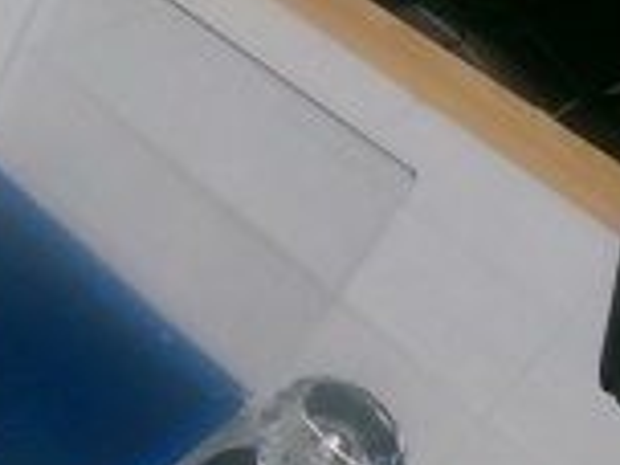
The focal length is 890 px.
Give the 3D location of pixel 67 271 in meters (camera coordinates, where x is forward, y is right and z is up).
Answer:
(0.276, -0.077, -0.012)

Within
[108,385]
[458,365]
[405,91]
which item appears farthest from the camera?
[405,91]

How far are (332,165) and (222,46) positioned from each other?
0.161ft

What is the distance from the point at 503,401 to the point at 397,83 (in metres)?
0.23

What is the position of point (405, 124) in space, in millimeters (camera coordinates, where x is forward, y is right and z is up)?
(436, 45, 52)

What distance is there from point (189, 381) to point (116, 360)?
0.074 ft

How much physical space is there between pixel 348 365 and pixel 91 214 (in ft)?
0.33

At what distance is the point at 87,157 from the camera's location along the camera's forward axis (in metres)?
0.28

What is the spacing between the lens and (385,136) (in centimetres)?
42.3

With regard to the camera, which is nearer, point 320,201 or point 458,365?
point 320,201

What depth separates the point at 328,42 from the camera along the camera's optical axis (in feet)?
1.54

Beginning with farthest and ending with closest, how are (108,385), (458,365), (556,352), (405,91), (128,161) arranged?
(405,91) > (556,352) > (458,365) > (128,161) > (108,385)

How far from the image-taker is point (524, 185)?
429 mm

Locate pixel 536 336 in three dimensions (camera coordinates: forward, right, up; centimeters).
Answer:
(35.3, 8.6, -4.0)

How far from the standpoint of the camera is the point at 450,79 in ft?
1.71

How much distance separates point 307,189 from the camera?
258mm

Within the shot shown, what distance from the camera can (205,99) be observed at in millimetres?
267

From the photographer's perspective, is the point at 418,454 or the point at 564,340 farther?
the point at 564,340

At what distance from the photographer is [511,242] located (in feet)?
1.29

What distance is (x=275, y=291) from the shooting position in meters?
0.27

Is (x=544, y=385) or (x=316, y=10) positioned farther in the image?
(x=316, y=10)

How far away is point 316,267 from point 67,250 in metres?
0.08

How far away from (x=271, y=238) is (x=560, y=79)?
176.5 cm
